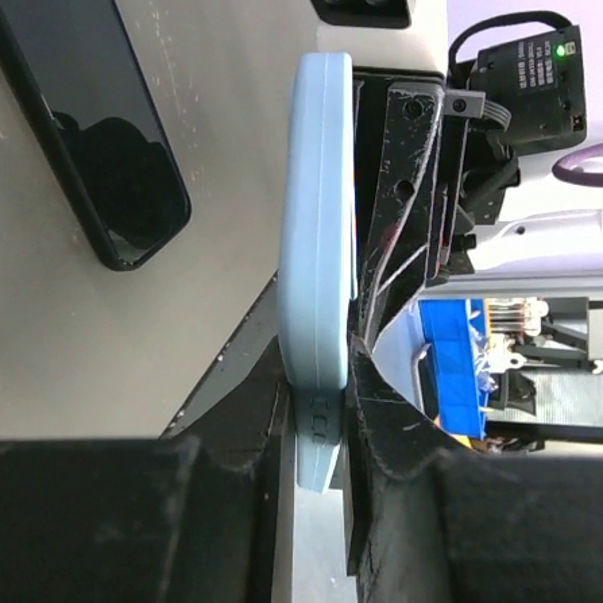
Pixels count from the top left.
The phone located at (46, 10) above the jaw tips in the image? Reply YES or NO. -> YES
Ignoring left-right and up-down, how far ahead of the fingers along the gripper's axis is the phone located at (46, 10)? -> 16.0 centimetres
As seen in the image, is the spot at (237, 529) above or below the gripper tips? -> below
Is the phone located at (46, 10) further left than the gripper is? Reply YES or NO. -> YES
